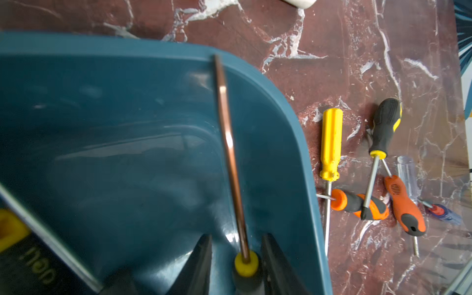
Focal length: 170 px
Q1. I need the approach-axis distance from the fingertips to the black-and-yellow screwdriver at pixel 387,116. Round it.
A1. 13 cm or so.

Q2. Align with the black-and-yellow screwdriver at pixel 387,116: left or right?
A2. Pretty sure it's right.

